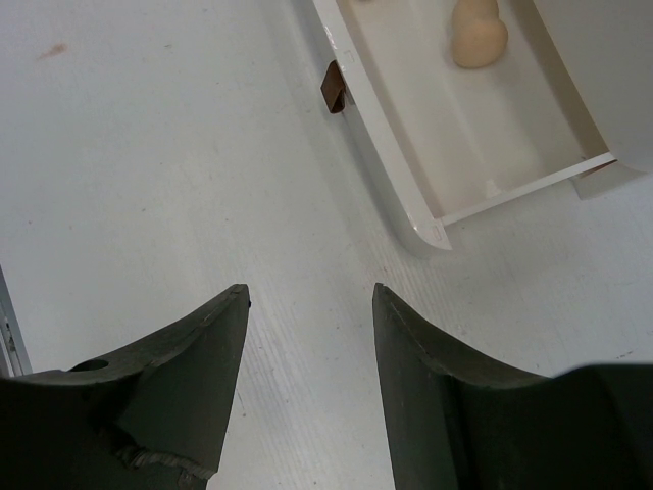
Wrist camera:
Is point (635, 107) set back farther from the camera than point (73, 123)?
Nope.

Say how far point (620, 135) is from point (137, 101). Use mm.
354

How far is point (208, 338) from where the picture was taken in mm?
102

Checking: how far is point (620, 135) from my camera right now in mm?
218

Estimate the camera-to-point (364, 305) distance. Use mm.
306

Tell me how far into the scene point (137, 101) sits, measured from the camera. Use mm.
341

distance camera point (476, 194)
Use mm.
303

